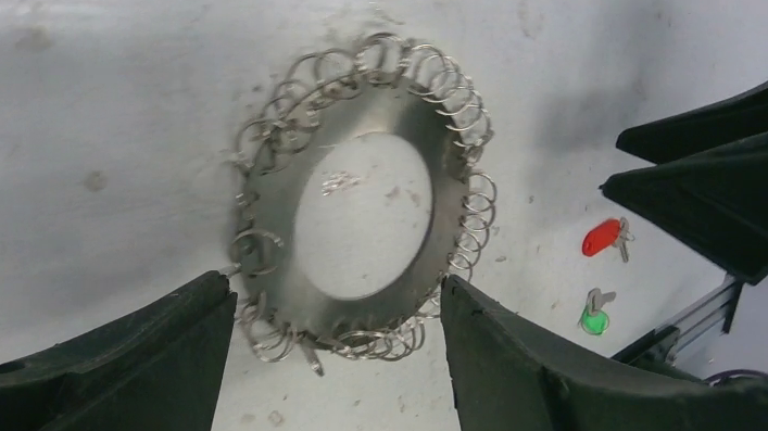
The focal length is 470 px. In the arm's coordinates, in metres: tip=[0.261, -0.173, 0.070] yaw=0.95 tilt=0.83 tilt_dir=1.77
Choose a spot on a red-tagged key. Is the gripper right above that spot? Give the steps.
Red-tagged key: at (603, 236)
Spot straight below the gripper: (248, 230)
Offset right in the image: about 0.306 m
Offset up in the image: about -0.062 m
Image right, in the arm's axes = (cos(yaw), sin(yaw)) = (cos(0.95), sin(0.95)) = (0.582, 0.813)
Image up, in the arm's axes = (-sin(yaw), cos(yaw)) = (-0.813, 0.582)
Move = offset right * image right + offset up * image up = 0.306 * (0.582, 0.813) + (-0.062) * (-0.813, 0.582) = (0.228, 0.213) m
Target = tip + move = (0.261, -0.173) + (0.228, 0.213) = (0.489, 0.040) m
Distance to move = sqrt(0.228^2 + 0.213^2) = 0.312 m
Lined up (within 0.02 m)? 0.312 >= 0.02, so no
